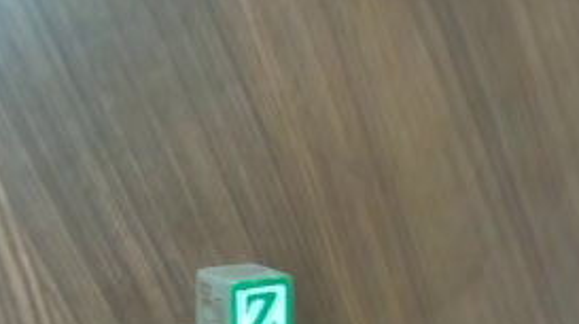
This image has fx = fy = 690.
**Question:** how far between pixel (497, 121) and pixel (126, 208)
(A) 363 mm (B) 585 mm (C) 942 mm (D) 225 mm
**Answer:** (D) 225 mm

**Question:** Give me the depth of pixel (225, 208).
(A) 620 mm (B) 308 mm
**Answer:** (B) 308 mm

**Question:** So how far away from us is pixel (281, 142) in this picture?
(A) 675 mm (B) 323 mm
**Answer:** (B) 323 mm

